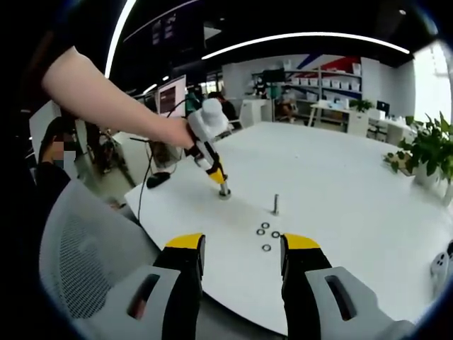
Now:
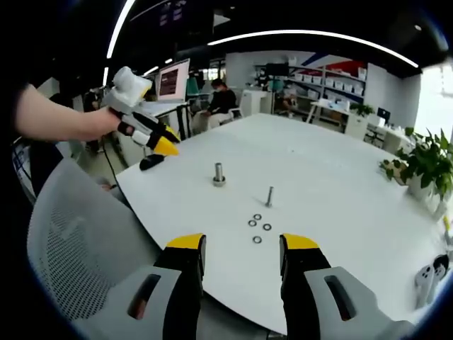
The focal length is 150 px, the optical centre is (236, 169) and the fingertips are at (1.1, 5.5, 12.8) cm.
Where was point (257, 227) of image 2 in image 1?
[266, 236]
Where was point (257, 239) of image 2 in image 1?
[266, 247]
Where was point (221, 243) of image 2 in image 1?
[229, 253]
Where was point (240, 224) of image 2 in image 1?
[247, 233]
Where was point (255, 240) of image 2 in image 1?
[264, 248]
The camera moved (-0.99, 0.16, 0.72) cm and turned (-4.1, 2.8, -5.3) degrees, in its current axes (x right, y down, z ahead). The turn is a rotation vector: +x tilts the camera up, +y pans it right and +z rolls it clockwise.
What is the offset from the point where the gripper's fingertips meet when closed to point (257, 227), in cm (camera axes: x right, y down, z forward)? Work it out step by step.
Match in image 1: (266, 236)
Lens distortion: small
Without the rotation = (266, 236) rotated by (4.1, -2.8, 5.3) degrees = (252, 225)
Parallax in x = 252 - 257 = -5 px, too small to triangulate
Depth ~ 30.5 cm
Right of the camera ~ 4.5 cm
Down from the camera ~ 12.5 cm
Offset = (right, down, depth) - fingertips = (4.5, 12.5, 30.5) - (1.1, 5.5, 12.8) = (3.4, 7.0, 17.7) cm
Is that point where the fingertips would close? no
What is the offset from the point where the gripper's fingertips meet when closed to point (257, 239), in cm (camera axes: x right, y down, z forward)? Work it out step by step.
Match in image 1: (266, 247)
Lens distortion: too large to triangulate
Depth ~ 28.1 cm
Right of the camera ~ 4.1 cm
Down from the camera ~ 14.2 cm
Offset = (right, down, depth) - fingertips = (4.1, 14.2, 28.1) - (1.1, 5.5, 12.8) = (3.0, 8.7, 15.3) cm
Is that point where the fingertips would close? no
